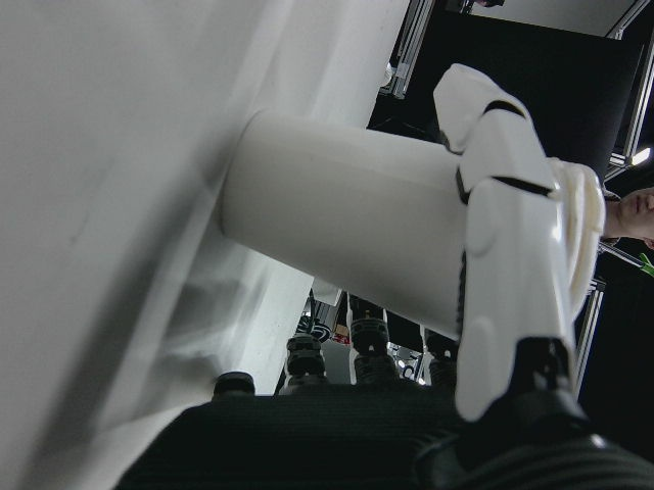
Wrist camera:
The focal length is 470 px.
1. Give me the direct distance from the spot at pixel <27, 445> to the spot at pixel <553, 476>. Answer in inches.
4.0 inches
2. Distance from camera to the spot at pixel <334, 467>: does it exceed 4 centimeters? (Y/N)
Y
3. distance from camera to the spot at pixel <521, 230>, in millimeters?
83 millimeters
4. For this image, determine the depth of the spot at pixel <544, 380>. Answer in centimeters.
7.3 centimeters
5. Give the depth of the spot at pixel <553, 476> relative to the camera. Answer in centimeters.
6.7 centimeters
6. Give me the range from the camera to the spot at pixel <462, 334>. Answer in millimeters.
86 millimeters
